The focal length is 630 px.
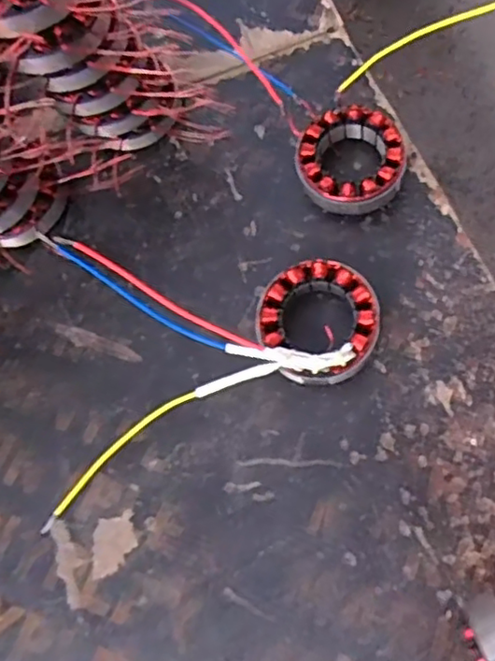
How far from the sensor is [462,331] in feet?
1.518

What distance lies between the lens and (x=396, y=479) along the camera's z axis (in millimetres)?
448

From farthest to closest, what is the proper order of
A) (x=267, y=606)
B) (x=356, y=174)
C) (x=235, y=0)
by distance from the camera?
(x=235, y=0), (x=356, y=174), (x=267, y=606)

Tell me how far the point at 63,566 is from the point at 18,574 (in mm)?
30

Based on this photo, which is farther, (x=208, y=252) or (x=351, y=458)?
(x=208, y=252)

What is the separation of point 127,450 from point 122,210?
19.2 cm

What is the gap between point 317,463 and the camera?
1.508ft

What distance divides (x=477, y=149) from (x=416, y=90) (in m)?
0.169

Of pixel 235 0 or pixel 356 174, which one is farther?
pixel 235 0

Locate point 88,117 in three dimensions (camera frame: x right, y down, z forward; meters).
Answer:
(-0.121, -0.167, 0.488)

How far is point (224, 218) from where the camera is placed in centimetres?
52.1

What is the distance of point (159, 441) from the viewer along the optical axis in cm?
48.6

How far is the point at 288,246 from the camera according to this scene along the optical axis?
505mm

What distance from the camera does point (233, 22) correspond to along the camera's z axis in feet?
1.876

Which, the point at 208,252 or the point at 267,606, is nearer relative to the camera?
the point at 267,606

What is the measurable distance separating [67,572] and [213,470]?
0.375ft

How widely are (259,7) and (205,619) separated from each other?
1.666 ft

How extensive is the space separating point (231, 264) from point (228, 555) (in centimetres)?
21.1

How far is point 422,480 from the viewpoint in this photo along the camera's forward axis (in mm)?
445

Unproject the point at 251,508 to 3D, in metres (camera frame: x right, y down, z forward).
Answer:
(0.007, 0.119, 0.463)

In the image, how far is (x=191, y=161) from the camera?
54.0 cm

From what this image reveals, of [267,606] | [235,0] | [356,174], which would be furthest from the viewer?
[235,0]

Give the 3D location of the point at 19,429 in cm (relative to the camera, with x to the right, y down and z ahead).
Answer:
(-16.3, 6.7, 50.7)
